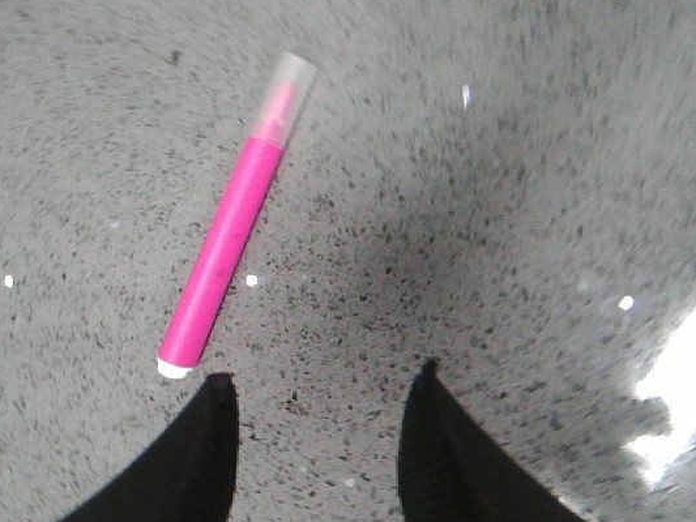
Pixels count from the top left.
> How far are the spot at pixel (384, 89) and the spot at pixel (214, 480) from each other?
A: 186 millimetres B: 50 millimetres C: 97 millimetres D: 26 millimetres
A
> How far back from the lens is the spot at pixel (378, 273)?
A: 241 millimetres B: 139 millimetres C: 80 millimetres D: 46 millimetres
A
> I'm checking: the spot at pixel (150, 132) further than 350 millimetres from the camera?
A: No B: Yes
A
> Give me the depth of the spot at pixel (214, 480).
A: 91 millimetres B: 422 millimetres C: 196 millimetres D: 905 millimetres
A
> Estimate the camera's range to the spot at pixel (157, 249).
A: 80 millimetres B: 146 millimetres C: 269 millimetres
C
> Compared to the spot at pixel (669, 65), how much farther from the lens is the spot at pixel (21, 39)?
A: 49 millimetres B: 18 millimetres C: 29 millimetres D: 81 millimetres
D
